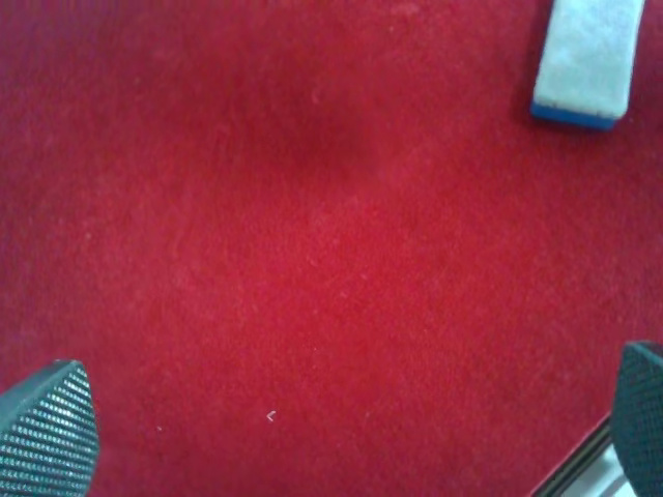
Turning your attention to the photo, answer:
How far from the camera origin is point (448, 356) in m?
0.37

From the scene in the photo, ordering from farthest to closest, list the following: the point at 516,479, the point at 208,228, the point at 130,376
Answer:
the point at 208,228 → the point at 130,376 → the point at 516,479

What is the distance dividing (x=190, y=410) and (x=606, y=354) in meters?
0.24

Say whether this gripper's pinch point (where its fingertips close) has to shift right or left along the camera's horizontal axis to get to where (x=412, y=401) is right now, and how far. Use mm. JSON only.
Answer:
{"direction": "right", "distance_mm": 41}

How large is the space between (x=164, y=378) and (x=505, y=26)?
329mm

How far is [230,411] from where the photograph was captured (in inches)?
14.60

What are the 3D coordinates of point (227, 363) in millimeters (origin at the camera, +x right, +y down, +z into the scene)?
(-65, 69, 380)

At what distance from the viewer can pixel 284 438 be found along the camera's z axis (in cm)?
36.3

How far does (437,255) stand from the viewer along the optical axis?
393 mm

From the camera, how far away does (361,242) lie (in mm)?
400

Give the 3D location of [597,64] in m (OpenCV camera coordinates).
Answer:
(0.166, -0.117, 0.403)

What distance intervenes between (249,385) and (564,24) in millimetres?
305

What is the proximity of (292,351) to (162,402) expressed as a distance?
8.2 centimetres

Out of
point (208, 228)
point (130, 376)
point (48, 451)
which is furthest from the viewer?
point (208, 228)

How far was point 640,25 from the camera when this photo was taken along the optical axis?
0.44 m

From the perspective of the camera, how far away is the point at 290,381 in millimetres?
374

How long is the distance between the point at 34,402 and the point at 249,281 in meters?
0.30

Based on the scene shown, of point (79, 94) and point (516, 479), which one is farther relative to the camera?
point (79, 94)

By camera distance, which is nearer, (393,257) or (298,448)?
(298,448)

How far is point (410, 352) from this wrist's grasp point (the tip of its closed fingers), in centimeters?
25.9

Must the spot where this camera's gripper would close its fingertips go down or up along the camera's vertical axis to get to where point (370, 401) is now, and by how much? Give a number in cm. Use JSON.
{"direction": "down", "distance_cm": 6.0}

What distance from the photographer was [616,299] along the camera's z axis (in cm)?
37.8

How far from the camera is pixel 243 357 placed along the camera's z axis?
1.248ft

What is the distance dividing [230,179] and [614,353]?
26.0 cm

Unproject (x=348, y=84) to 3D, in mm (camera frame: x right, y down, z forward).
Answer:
(10, -115, 439)

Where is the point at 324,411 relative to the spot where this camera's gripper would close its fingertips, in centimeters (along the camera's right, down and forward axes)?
(-1.0, 6.6, 24.6)

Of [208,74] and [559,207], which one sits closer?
[559,207]
